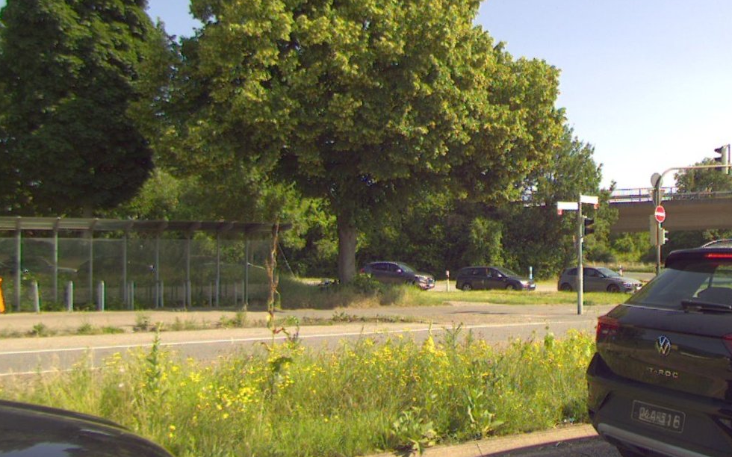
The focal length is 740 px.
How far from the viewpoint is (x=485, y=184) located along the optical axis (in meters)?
28.3

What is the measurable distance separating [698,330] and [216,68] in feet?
67.1

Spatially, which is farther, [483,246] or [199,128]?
[483,246]

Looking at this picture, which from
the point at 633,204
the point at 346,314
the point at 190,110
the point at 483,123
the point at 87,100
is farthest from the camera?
the point at 633,204

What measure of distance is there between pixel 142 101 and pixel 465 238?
1257 inches

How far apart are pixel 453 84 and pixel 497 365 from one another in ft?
51.2

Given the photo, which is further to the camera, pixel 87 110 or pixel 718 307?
pixel 87 110

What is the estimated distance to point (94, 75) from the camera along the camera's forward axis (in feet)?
91.3

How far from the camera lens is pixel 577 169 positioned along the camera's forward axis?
51.9m

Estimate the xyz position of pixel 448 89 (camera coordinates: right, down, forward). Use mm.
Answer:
(2442, -3880, 21276)

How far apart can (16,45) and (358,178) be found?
43.2ft

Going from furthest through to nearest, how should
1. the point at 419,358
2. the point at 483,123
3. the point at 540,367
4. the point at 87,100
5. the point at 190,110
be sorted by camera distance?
1. the point at 87,100
2. the point at 190,110
3. the point at 483,123
4. the point at 540,367
5. the point at 419,358

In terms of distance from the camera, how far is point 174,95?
25.9 m

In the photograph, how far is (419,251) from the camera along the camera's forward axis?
5474 cm

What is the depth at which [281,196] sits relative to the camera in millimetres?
34900

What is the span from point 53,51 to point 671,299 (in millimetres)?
27236

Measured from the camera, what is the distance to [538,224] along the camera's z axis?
53407 mm

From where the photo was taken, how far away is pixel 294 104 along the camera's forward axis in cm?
2249

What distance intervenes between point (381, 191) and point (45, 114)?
12488 mm

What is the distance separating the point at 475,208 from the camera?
180 ft

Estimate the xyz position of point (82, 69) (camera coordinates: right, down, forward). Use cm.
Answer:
(-1142, -626, 3189)

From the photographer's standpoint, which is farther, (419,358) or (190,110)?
(190,110)

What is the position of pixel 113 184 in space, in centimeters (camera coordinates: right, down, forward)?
(-960, -164, 2978)
